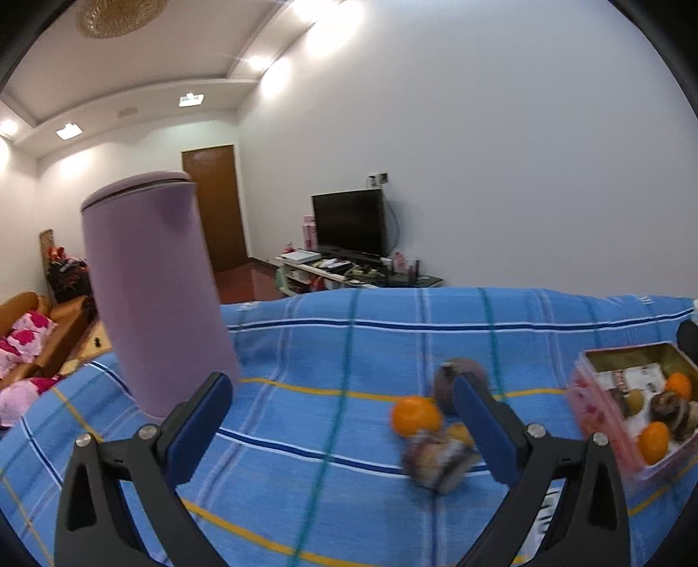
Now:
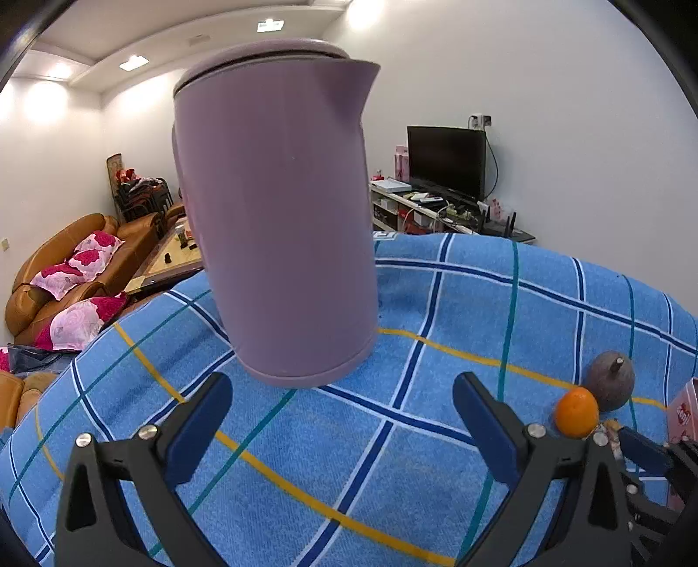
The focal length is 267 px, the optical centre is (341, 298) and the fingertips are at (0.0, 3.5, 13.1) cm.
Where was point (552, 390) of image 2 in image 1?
[391, 406]
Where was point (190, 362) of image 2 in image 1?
[106, 413]
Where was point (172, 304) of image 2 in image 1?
[93, 371]
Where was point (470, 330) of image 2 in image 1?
[313, 369]
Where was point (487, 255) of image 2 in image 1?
[329, 305]
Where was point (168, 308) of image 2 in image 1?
[90, 374]
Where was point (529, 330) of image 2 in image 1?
[368, 360]
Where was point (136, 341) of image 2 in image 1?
[68, 398]
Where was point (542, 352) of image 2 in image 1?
[382, 375]
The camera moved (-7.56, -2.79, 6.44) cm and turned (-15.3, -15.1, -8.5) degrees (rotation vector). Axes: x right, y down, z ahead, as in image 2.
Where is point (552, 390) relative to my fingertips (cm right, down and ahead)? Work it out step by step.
In image 1: (391, 406)
Lens distortion: too large to triangulate
Depth: about 15.8 cm
Right of the camera: about 17.2 cm
Down from the camera: about 7.5 cm
From the fingertips = (right, down, depth) - fingertips = (17.2, 7.5, 15.8) - (0.0, 3.5, 13.1) = (17.2, 4.0, 2.7) cm
Between the fingers? no
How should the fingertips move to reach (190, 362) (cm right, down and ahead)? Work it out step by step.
In image 1: (106, 413)
Lens distortion: too large to triangulate
Depth: about 21.2 cm
Right of the camera: about -13.9 cm
Down from the camera: about 5.9 cm
From the fingertips = (right, down, depth) - fingertips = (-13.9, 5.9, 21.2) - (0.0, 3.5, 13.1) = (-13.9, 2.4, 8.1) cm
Between the fingers? no
